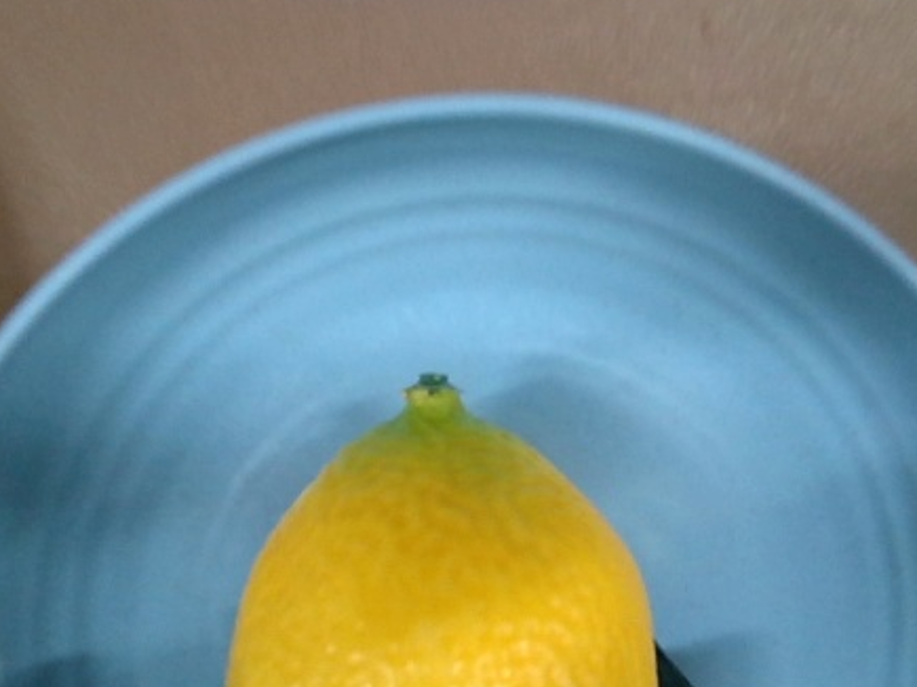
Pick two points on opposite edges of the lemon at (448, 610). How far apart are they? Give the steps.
True size ≈ 5.5 cm
Opposite edges: (241, 610), (648, 610)
Apparent size = 648 - 241 = 407 px
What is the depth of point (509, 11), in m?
0.149
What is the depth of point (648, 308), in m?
0.143
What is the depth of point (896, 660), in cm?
14.8
